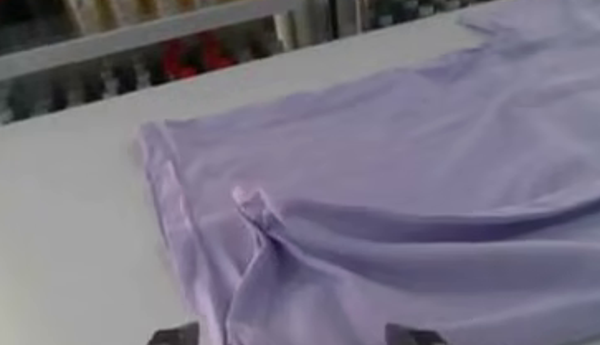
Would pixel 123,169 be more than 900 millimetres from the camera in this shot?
No
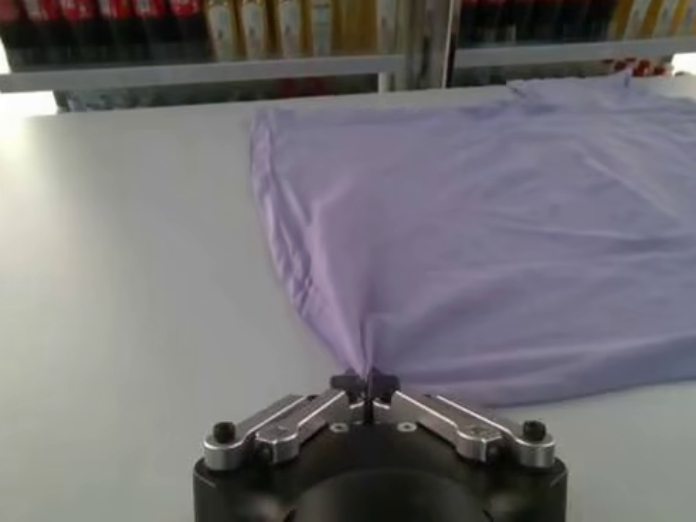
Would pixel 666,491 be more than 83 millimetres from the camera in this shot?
Yes
